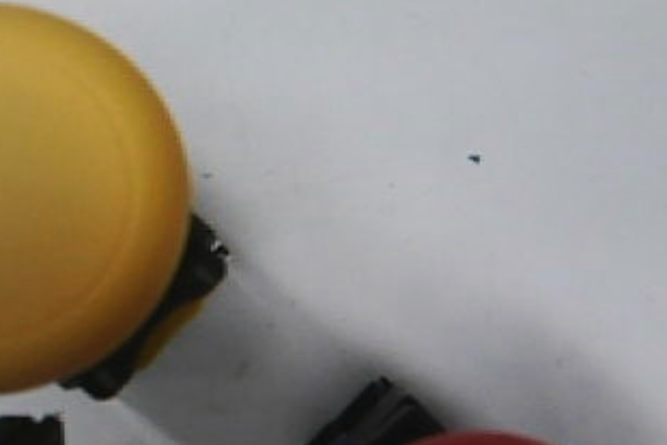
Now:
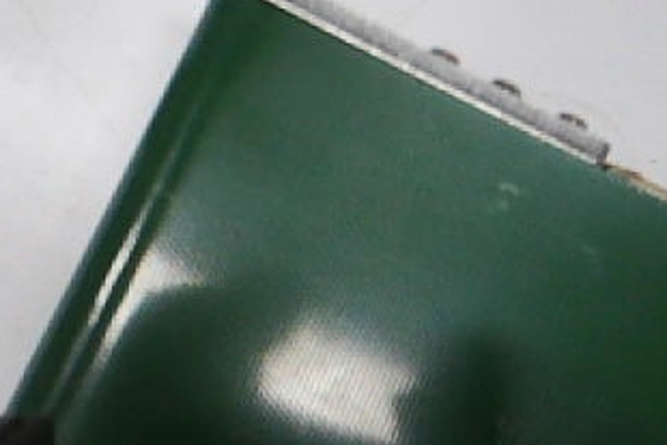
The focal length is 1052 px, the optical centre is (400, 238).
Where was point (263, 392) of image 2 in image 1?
out of view
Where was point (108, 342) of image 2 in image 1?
out of view
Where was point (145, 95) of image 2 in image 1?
out of view
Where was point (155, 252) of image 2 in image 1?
out of view
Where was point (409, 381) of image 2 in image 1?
out of view
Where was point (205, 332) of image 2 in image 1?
out of view
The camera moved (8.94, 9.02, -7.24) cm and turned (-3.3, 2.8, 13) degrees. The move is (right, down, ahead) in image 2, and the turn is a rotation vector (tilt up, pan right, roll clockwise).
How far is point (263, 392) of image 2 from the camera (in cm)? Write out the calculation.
Match in image 1: out of view, so can't triangulate
Depth by eye: about 18.7 cm
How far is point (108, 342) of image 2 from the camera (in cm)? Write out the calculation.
Match in image 1: out of view, so can't triangulate
Depth by eye: about 18.4 cm
